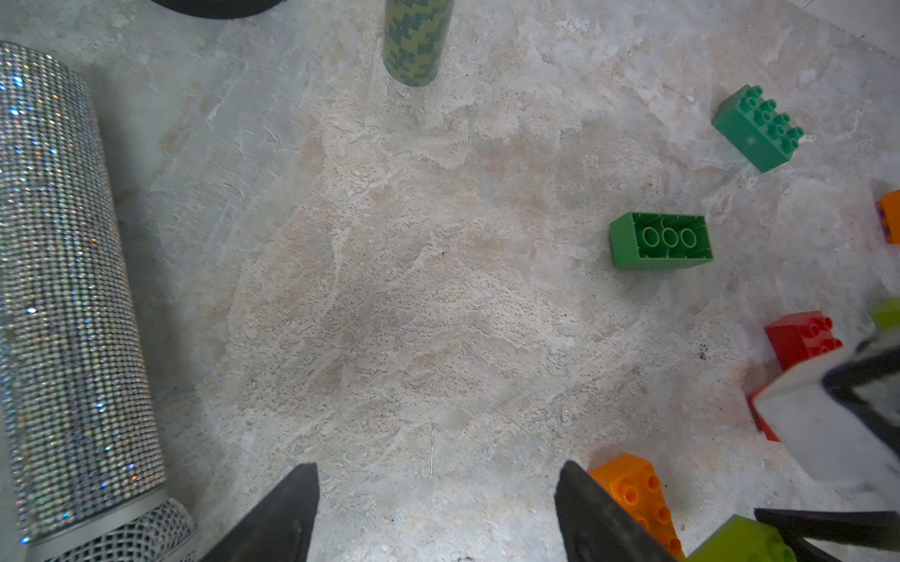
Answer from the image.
Prompt: Which of the image's two halves, left or right, should you print if you want the red lego near (801,338) out of the print?
Response: left

Prompt: If the picture were gradually cropped from its right side, which of the green patterned can near (417,20) or the red lego near (801,338) would survive longer?
Response: the green patterned can

Prompt: Nudging the orange brick near (626,476) so it sits nearer the image's vertical centre line means moving it which way, left or right?
Response: left

Prompt: Does the orange brick near (626,476) come after or before the image centre in a right-to-left scan?
Response: before

